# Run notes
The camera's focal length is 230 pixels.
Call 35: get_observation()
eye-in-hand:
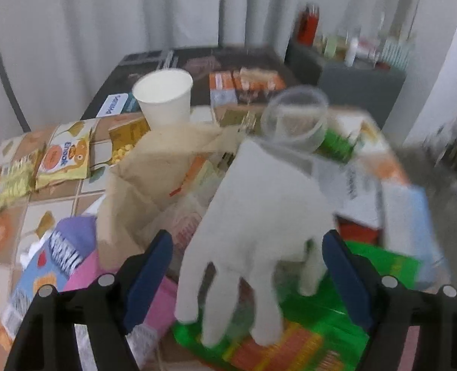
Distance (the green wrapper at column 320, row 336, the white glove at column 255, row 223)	10.1 cm
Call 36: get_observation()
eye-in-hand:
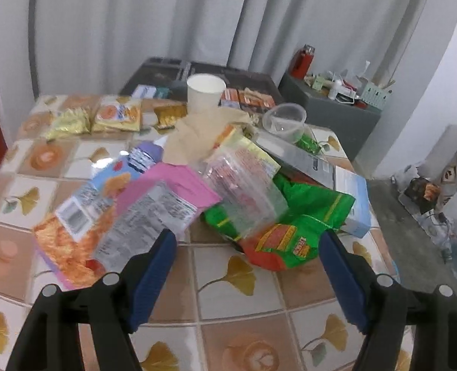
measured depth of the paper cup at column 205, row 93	38.4 cm
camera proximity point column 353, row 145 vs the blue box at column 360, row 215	the blue box at column 360, row 215
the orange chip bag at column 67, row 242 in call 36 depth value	20.0 cm
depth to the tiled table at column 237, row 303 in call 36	23.0 cm
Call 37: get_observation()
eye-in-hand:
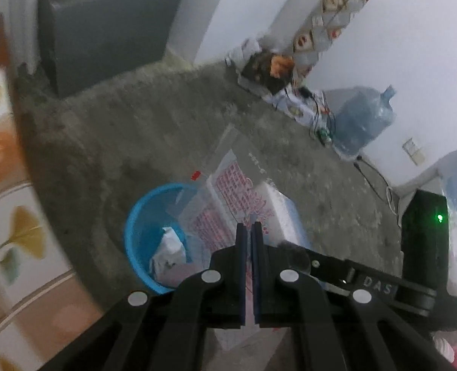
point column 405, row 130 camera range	104.4 cm
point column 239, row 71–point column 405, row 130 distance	102.3 cm
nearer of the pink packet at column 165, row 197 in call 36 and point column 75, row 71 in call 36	the pink packet at column 165, row 197 in call 36
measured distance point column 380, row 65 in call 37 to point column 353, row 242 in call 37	93.9 cm
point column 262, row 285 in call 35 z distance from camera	15.3 cm
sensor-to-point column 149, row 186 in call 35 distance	17.8 cm
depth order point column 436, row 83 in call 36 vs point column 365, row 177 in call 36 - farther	point column 365, row 177 in call 36
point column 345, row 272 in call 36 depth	7.6 cm
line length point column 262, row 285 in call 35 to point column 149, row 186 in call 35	11.4 cm
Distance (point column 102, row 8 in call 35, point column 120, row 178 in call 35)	83.5 cm
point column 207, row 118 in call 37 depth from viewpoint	92.8 cm
